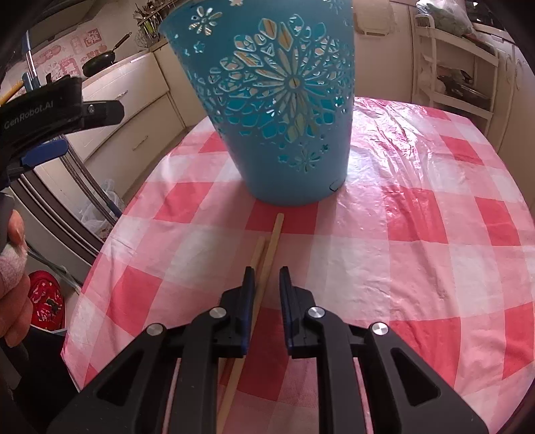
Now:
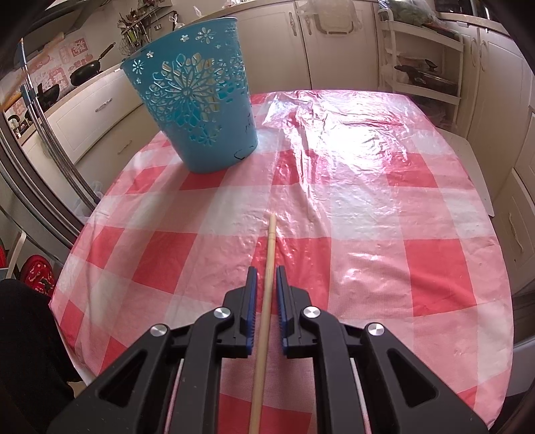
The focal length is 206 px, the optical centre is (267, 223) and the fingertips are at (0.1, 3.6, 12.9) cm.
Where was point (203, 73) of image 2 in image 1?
[325, 59]
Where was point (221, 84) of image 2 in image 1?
[342, 84]
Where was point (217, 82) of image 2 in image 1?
[338, 80]
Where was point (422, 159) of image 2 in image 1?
[506, 208]
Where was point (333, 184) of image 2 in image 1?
[451, 243]
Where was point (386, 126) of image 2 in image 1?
[470, 161]
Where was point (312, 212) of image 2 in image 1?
[442, 284]
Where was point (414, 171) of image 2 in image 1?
[505, 225]
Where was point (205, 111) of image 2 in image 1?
[315, 122]
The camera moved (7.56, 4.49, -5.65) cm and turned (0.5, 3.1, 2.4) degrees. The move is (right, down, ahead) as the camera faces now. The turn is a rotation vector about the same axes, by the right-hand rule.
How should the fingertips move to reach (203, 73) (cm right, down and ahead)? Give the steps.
In image 1: (325, 59)
Lens distortion: too large to triangulate
Estimated depth ≈ 13.5 cm
Right of the camera ≈ -5.4 cm
Down from the camera ≈ -12.8 cm
From the fingertips = (right, down, depth) − fingertips = (-5.4, -12.8, 13.5) − (0.1, 3.6, 12.9) = (-5.5, -16.4, 0.6) cm
Between the fingers? no
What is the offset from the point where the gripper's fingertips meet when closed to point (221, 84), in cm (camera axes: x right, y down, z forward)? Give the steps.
In image 1: (342, 84)
Lens distortion: too large to triangulate
Estimated depth ≈ 15.2 cm
Right of the camera ≈ -4.2 cm
Down from the camera ≈ -12.6 cm
From the fingertips = (right, down, depth) − fingertips = (-4.2, -12.6, 15.2) − (0.1, 3.6, 12.9) = (-4.3, -16.2, 2.3) cm
Between the fingers? no
